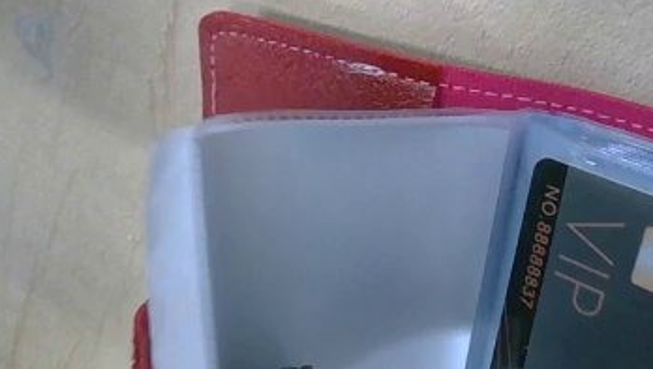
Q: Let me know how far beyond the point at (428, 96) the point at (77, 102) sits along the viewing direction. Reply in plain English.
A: Around 74 millimetres deeper.
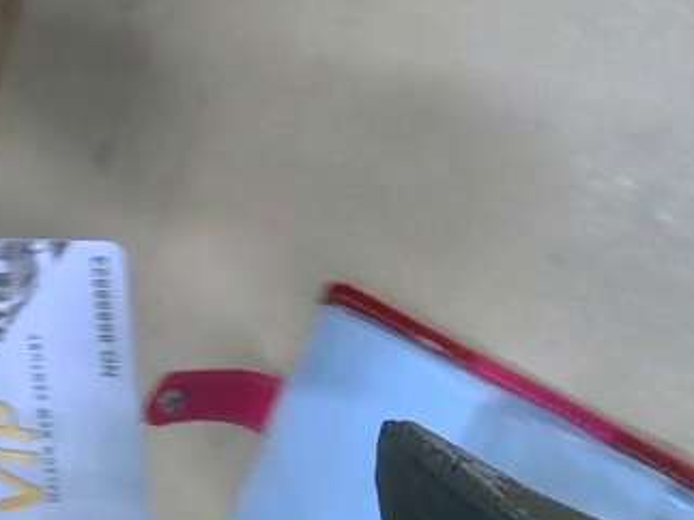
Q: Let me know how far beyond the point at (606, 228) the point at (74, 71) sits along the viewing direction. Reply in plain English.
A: Around 149 millimetres deeper.
